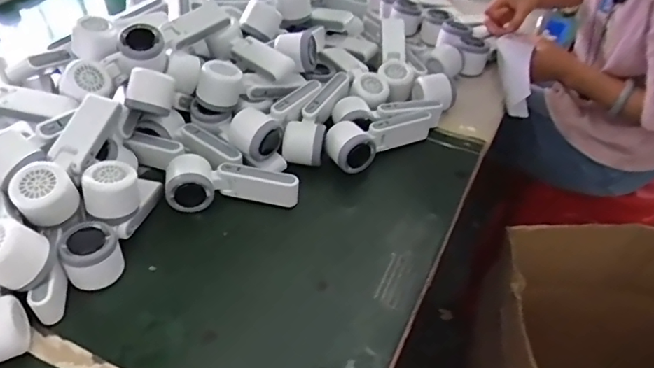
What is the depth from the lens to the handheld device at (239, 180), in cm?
66.3
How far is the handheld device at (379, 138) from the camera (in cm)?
74.5
